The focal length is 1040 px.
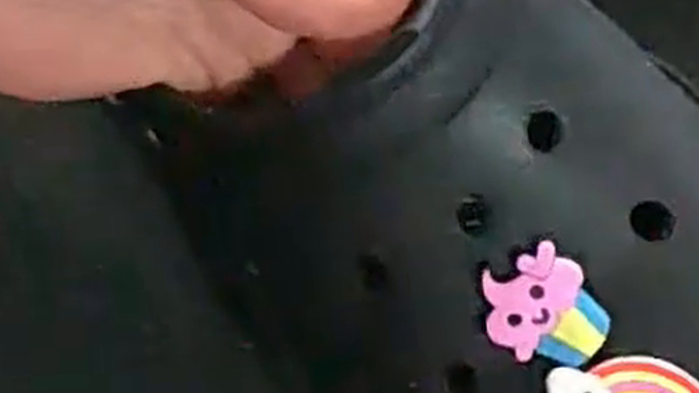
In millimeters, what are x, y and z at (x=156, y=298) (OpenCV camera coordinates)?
(-50, 26, 264)

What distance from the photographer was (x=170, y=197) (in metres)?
0.253

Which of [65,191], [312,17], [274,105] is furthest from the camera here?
[65,191]

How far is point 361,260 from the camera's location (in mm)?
254

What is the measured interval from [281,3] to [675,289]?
3.94 inches

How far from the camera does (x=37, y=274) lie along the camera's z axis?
26.2 centimetres

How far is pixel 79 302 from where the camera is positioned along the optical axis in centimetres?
26.4

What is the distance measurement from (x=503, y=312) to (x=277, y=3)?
7.4 centimetres

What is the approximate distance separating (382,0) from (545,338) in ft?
0.244

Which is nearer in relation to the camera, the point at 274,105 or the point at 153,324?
the point at 274,105

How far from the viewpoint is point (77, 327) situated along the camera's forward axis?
10.44 inches

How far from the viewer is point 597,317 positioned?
0.197m

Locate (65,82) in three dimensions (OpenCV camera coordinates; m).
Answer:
(-0.060, -0.024, 0.215)

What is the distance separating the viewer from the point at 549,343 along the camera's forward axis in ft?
0.662

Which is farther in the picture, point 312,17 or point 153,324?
point 153,324

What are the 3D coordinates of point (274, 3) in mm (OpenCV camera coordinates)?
(-12, -32, 171)

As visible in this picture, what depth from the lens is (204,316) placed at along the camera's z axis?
26.5 cm

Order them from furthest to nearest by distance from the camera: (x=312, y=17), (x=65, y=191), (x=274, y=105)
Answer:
(x=65, y=191)
(x=274, y=105)
(x=312, y=17)

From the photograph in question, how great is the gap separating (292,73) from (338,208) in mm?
43

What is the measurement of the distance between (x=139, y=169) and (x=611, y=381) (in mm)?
120

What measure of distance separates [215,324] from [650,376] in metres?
0.113

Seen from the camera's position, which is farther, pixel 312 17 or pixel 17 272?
pixel 17 272

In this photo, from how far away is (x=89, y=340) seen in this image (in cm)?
26.6
